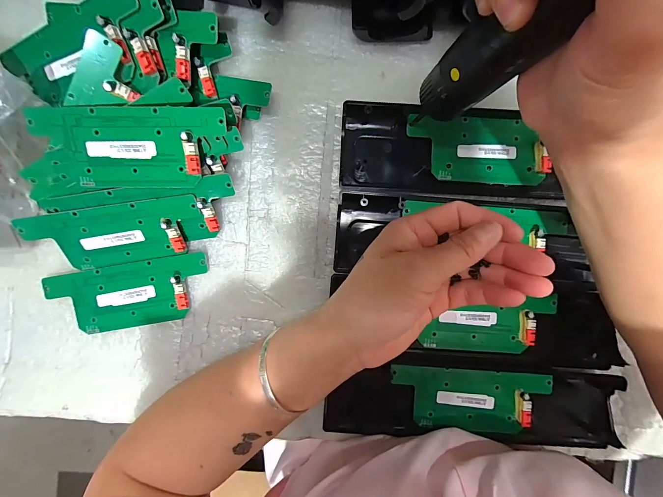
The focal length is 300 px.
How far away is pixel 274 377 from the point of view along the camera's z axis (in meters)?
0.181

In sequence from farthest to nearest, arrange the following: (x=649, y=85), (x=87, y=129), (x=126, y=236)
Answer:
(x=126, y=236) > (x=87, y=129) > (x=649, y=85)

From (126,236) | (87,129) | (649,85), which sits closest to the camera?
(649,85)

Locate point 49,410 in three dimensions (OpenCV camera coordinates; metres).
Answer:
(-0.246, 0.141, 0.262)

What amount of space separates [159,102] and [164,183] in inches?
2.38

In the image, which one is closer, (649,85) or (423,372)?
(649,85)

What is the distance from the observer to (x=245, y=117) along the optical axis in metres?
0.255

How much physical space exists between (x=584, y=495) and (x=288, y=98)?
319 mm

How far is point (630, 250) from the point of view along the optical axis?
160mm

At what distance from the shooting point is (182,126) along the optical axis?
20.9cm

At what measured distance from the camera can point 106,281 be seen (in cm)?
25.8

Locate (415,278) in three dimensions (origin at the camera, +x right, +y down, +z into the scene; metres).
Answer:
(0.044, 0.016, 0.158)

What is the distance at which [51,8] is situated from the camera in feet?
0.759

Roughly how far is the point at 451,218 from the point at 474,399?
0.558 feet

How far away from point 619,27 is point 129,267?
1.024ft

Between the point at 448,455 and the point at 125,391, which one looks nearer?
the point at 448,455

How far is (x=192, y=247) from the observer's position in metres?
0.261

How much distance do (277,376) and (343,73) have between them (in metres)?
0.245

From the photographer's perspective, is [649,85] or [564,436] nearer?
[649,85]

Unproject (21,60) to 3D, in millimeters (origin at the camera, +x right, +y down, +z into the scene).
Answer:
(-243, -147, 235)

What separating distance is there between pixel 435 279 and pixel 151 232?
221 mm

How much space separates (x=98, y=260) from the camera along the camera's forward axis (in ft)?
0.825

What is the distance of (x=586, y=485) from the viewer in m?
0.156
